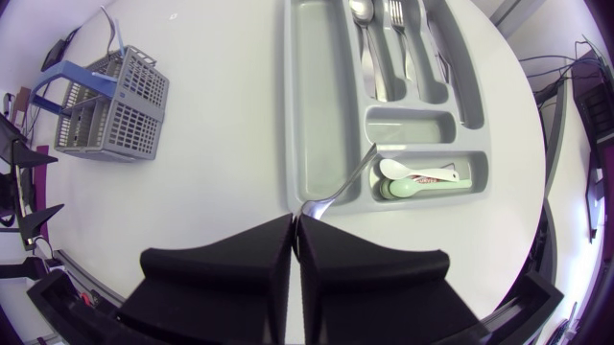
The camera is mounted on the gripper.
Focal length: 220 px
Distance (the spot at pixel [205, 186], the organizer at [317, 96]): 19.8 centimetres
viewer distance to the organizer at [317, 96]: 28.5 centimetres
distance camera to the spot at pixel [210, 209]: 28.1 centimetres
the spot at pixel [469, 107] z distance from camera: 24.4 centimetres
